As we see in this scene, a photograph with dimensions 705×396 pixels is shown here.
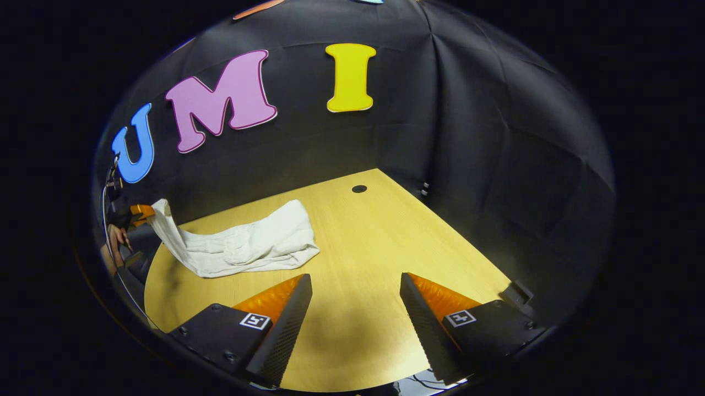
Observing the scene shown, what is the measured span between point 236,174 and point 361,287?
582 millimetres

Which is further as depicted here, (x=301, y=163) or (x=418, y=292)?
(x=301, y=163)

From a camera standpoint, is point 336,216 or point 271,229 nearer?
point 271,229

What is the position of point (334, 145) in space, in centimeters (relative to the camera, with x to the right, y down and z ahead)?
(-7.0, -23.6, 61.2)

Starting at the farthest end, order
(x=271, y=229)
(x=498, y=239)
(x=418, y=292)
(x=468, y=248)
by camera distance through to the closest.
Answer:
(x=498, y=239) > (x=271, y=229) > (x=468, y=248) > (x=418, y=292)

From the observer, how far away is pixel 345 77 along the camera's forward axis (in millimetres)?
422

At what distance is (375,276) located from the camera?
0.330 metres

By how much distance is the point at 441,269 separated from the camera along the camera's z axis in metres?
0.315

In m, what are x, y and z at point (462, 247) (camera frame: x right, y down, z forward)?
(0.259, 0.122, 0.350)

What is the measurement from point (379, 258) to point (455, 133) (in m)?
0.578

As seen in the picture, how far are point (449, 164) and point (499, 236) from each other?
15.41 inches

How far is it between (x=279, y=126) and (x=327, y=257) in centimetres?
46.0

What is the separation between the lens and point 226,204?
24.02 inches

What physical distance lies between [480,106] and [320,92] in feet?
1.773

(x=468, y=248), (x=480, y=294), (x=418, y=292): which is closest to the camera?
(x=418, y=292)

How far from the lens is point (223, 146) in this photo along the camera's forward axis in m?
0.435

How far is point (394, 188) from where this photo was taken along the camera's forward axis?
0.615 metres

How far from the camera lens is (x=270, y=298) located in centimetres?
9.7

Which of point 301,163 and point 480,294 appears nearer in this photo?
point 480,294

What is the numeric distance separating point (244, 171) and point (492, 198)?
0.907 meters

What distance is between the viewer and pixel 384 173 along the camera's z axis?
72.8 centimetres

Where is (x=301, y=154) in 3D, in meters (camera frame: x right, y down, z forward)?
(-0.186, -0.195, 0.590)

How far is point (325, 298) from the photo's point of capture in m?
0.294
